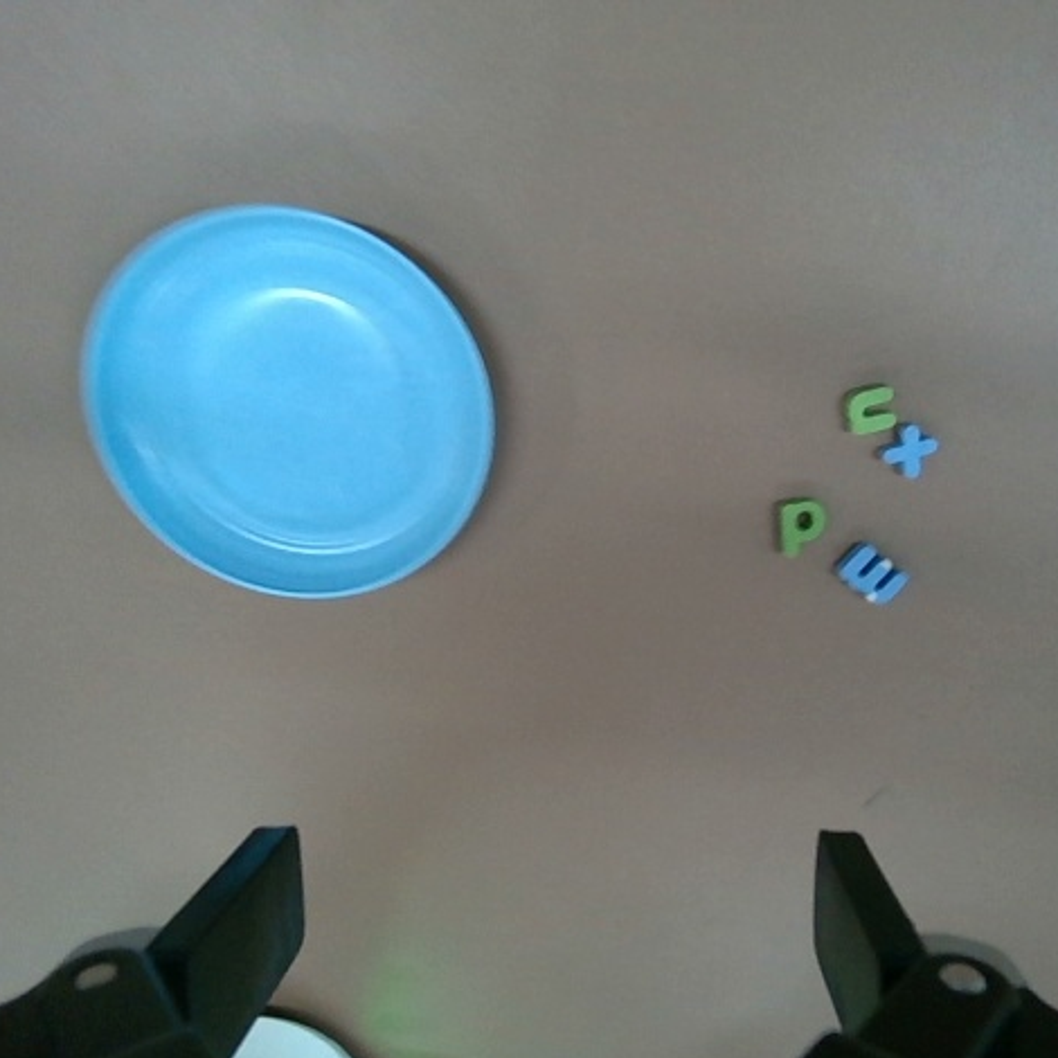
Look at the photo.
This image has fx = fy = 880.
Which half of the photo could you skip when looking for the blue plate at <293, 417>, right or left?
Right.
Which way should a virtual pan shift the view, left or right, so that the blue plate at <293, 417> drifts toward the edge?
Right.
